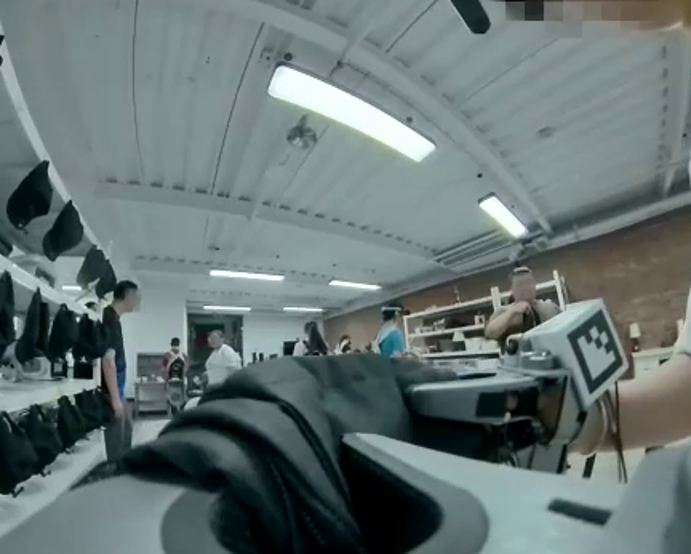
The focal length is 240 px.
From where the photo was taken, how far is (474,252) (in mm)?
4018

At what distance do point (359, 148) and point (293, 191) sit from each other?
0.863 metres

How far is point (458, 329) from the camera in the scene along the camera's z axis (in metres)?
4.067

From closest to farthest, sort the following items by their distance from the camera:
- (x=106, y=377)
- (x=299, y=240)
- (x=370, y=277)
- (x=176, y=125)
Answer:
(x=106, y=377), (x=176, y=125), (x=299, y=240), (x=370, y=277)

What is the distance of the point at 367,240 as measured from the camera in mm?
3537

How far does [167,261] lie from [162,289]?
62.4 centimetres

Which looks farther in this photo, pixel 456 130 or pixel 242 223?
pixel 242 223

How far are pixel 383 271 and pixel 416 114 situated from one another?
329.2 cm

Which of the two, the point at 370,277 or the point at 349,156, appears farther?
the point at 370,277

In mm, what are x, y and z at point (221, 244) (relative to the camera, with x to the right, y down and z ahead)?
(-1871, -545, 3424)

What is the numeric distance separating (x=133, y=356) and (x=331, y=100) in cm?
479.6

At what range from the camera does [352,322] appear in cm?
495.4

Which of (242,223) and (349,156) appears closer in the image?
(349,156)

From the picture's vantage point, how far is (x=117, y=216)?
2232 mm

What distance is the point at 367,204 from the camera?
298.8 centimetres

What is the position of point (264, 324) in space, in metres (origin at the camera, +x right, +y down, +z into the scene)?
(-1.577, 0.903, 4.466)

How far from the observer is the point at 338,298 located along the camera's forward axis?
4.847 m

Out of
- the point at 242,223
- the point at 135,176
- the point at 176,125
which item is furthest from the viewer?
the point at 242,223

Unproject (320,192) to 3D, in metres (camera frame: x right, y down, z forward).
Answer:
(-0.267, -0.950, 2.685)

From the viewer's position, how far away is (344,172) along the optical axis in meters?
2.424

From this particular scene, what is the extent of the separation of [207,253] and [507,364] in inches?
165.26

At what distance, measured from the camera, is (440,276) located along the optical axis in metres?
4.507

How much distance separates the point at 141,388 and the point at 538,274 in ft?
23.652
